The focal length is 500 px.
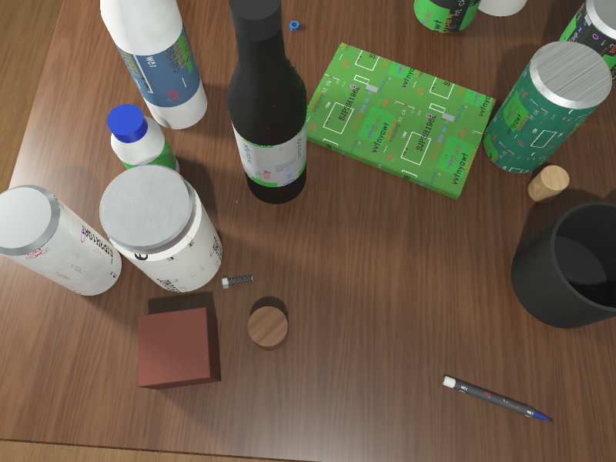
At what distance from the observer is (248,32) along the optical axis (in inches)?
11.50

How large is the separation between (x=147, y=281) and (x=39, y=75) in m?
1.26

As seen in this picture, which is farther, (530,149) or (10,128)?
(10,128)

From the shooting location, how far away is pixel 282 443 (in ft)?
1.38

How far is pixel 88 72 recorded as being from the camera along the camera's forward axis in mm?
545

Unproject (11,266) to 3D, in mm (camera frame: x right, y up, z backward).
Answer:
(-279, -34, -471)

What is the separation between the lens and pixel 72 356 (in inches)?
17.47

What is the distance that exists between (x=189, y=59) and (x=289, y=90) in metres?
0.15

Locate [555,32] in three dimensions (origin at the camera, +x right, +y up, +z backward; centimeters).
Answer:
(28.0, 22.4, -56.7)

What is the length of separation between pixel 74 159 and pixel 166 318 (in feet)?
0.72

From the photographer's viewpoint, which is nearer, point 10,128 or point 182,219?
point 182,219

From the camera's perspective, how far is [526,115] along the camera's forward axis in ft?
1.40

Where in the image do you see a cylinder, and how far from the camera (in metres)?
[548, 184], 0.467 metres

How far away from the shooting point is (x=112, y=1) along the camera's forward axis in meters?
0.37

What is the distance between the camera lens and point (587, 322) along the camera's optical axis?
0.42 m

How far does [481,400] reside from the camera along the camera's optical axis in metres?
0.43

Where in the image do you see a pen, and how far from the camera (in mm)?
(493, 398), 426 mm

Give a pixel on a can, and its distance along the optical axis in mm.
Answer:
(55,241), 351 mm

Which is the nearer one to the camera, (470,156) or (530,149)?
(530,149)

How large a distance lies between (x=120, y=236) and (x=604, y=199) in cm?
45.1
